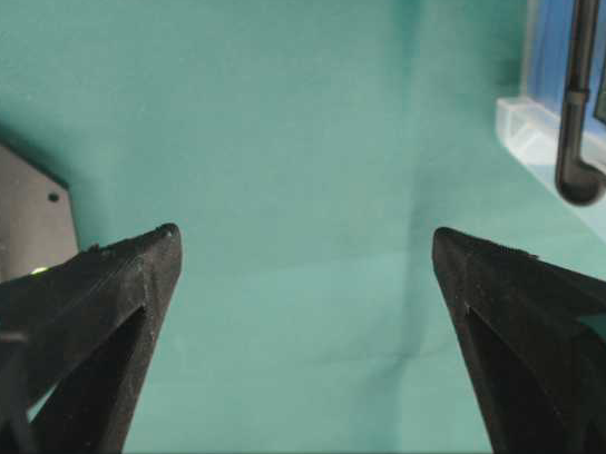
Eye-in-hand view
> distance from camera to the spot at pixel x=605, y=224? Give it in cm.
30.9
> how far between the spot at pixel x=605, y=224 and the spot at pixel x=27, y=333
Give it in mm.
272
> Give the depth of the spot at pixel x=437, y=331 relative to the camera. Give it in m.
0.458
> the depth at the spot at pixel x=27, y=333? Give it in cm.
9.7
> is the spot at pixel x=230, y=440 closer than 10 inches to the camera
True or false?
false
